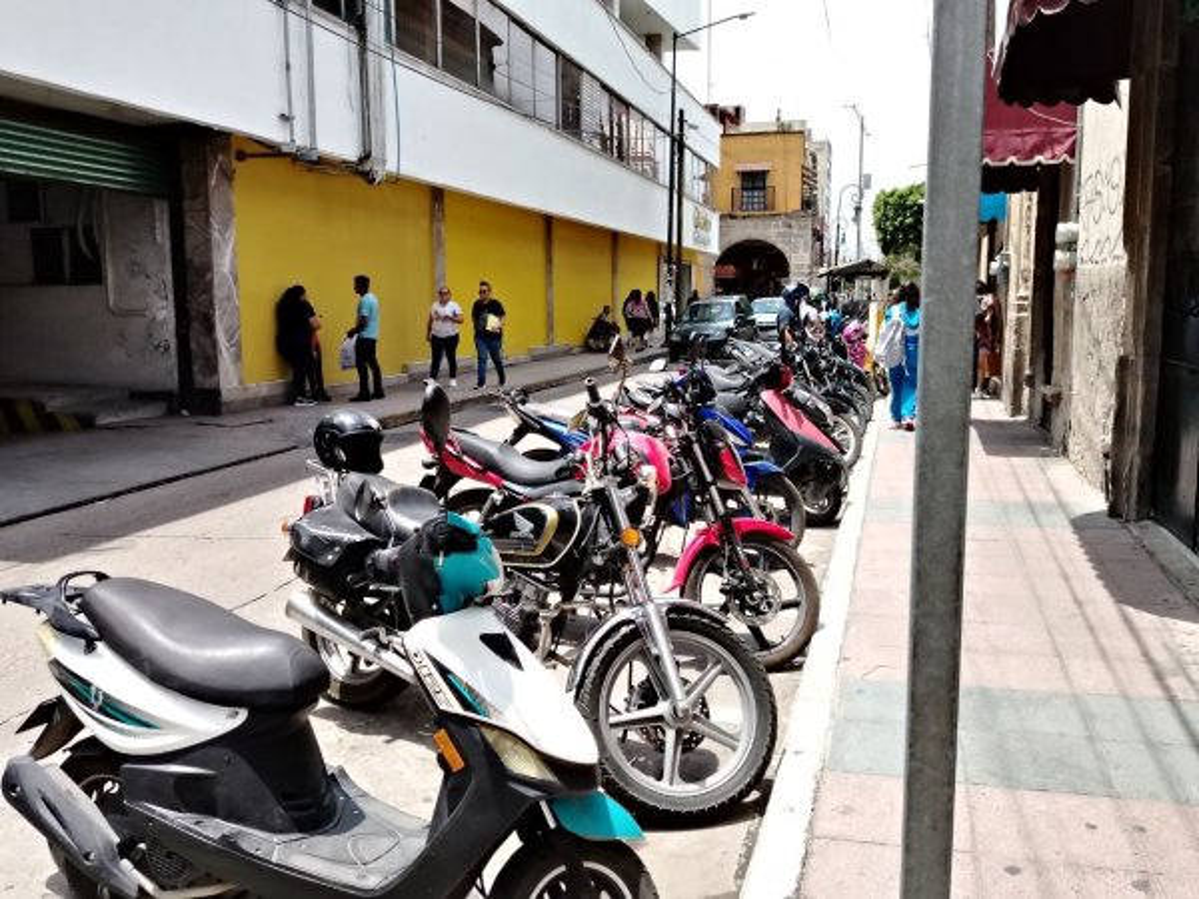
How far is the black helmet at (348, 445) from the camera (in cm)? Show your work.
Opposite edges: (312, 439), (384, 439)
Real size ≈ 31.4 cm
Size in the image = 384 − 312 = 72 px
Focal length ≈ 1140 px
Depth = focal length × real size / size in the image = 1140 × 31.4 / 72 = 497.2 cm
